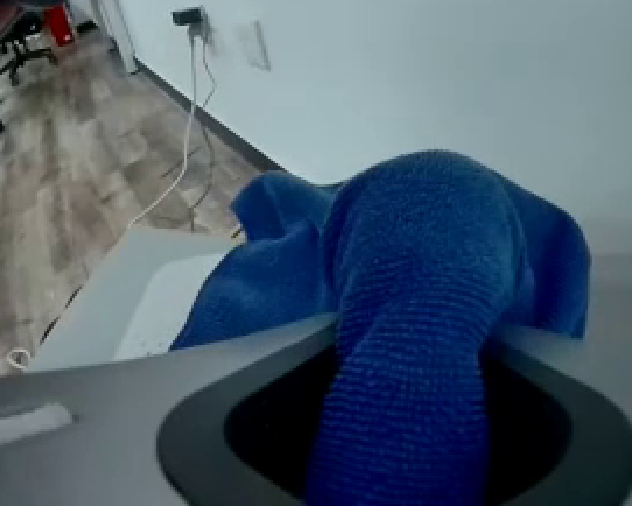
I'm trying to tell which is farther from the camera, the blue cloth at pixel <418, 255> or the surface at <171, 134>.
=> The surface at <171, 134>.
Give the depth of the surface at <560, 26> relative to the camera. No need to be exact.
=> 19 centimeters.
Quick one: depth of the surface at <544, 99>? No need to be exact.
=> 24 centimeters.
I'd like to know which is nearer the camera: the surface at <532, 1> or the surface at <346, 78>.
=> The surface at <532, 1>.
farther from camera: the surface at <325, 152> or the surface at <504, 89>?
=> The surface at <325, 152>.
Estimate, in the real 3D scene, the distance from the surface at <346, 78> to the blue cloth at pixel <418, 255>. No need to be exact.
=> 43 centimeters.
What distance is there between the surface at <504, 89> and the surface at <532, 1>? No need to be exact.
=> 9 centimeters.
